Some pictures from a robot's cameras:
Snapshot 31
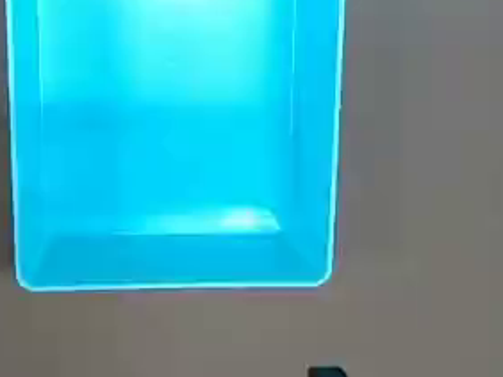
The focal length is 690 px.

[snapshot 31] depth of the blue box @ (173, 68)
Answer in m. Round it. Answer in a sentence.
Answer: I'd say 0.58 m.
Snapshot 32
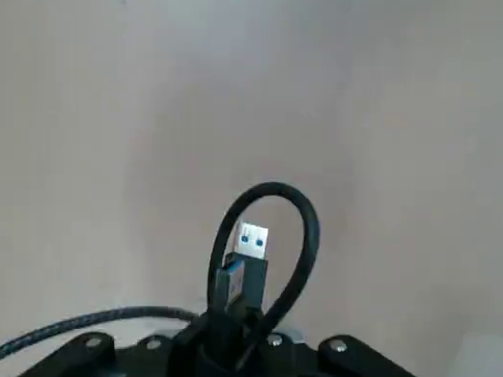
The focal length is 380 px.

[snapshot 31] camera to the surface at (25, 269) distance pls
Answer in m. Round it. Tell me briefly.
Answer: 0.51 m from the camera.
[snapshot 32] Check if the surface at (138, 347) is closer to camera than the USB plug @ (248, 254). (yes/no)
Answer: Yes
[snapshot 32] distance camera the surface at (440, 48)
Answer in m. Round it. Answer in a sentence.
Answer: The depth is 0.35 m.
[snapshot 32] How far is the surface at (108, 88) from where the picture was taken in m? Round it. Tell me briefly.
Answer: Roughly 0.36 m.
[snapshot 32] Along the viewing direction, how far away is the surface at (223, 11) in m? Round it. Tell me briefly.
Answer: Approximately 0.34 m.
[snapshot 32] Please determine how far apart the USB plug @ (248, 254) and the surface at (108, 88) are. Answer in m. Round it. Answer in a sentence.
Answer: It's about 0.29 m.
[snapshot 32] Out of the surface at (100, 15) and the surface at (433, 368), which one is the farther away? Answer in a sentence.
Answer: The surface at (433, 368) is further.
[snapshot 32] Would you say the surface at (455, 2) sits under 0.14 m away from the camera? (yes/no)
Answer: No
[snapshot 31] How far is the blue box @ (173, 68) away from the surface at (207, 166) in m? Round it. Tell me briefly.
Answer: 0.09 m
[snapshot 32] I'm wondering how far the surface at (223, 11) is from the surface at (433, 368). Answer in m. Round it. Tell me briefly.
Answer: 0.45 m or so.
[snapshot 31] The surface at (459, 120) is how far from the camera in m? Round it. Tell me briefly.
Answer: Somewhere near 0.64 m.
